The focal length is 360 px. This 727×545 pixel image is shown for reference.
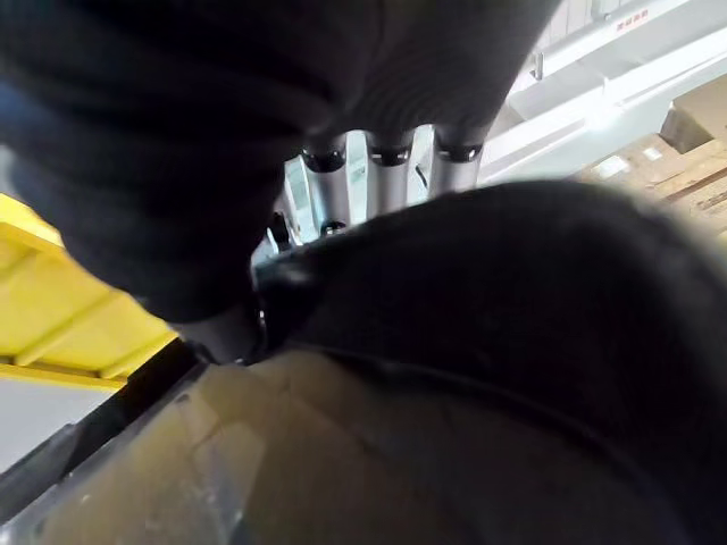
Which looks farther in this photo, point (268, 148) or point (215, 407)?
point (215, 407)

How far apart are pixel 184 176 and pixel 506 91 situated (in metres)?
0.09

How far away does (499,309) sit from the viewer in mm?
80

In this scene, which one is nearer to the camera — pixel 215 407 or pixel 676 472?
pixel 676 472

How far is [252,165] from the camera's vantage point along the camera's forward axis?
0.07m

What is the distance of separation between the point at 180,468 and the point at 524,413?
0.09 metres

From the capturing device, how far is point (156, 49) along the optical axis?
4.7 centimetres

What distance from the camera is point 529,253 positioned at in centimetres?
8.0

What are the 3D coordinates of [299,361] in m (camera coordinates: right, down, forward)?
(-0.012, 0.019, 0.094)

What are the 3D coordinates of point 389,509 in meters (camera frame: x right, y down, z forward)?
(0.008, 0.042, 0.068)

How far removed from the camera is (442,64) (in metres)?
0.08

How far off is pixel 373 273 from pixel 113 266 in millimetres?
58

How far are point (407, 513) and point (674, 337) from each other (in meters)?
0.06

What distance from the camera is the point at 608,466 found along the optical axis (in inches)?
2.44

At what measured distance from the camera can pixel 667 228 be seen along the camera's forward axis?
2.84 inches

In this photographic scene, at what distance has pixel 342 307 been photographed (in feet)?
0.30

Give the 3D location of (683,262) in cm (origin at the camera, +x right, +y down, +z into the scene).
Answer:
(6.6, -0.5, 6.9)

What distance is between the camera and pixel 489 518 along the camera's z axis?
6.1cm

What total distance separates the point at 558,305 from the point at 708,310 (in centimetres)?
2.5

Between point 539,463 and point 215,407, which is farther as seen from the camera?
point 215,407
